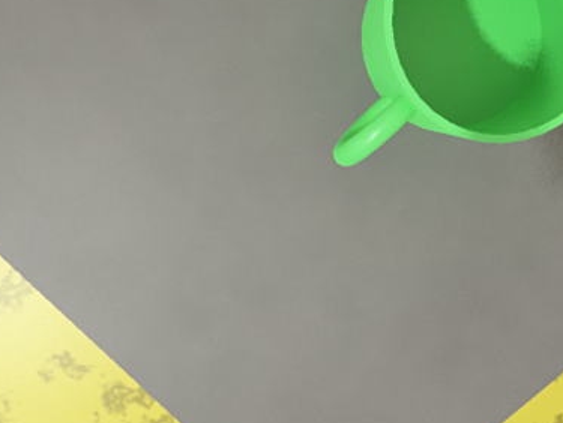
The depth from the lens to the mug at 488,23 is 34.9 cm.
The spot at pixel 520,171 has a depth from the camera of 36.4 cm.
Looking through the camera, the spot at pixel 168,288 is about 37.5 cm away.
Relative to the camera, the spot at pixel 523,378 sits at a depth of 38.0 cm.
